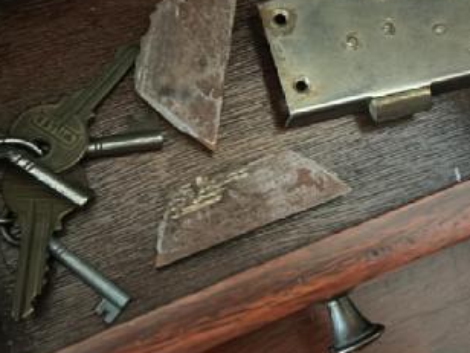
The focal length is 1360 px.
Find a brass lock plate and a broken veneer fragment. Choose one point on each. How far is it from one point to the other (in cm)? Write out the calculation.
Brass lock plate: at (382, 42), depth: about 47.5 cm
Broken veneer fragment: at (241, 202), depth: about 45.9 cm
Gap in the image plane: about 7.3 cm
Depth gap = 47.5 - 45.9 = 1.6 cm
Total distance = sqrt(gap in the image plane^2 + depth gap^2) = sqrt(7.3^2 + 1.6^2) = 7.5 cm
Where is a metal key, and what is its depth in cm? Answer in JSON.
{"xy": [34, 234], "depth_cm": 44.3}
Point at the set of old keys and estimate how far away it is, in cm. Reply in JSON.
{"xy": [49, 190], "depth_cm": 44.8}
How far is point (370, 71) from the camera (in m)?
0.47
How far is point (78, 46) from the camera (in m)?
0.47
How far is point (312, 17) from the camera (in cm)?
47.5
